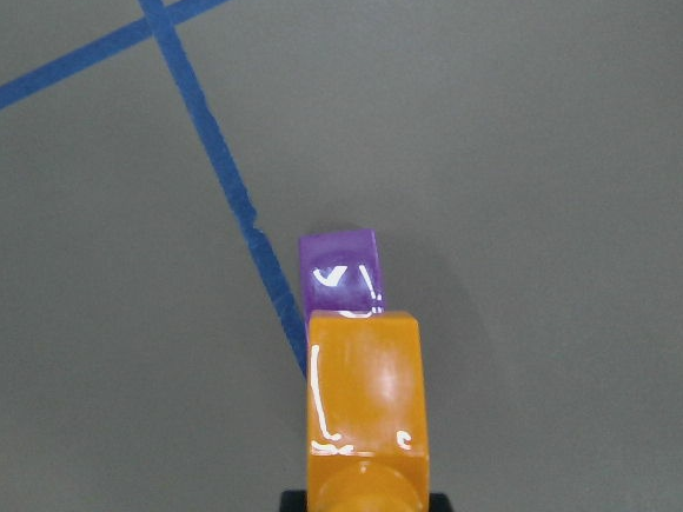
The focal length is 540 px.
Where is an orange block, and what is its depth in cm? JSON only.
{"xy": [367, 441], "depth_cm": 14.5}
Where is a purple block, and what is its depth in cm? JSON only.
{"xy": [340, 273], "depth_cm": 21.5}
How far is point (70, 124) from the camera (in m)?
0.245
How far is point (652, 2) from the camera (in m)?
0.233
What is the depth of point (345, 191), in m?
0.237
